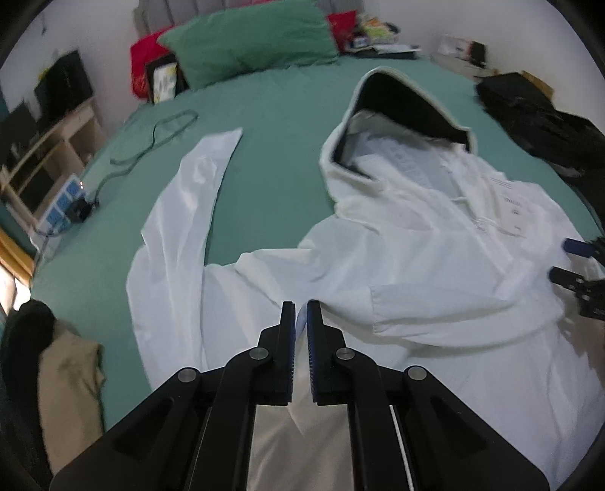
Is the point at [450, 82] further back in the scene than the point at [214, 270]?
Yes
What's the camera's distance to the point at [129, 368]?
~6.1 inches
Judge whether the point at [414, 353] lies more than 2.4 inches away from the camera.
Yes
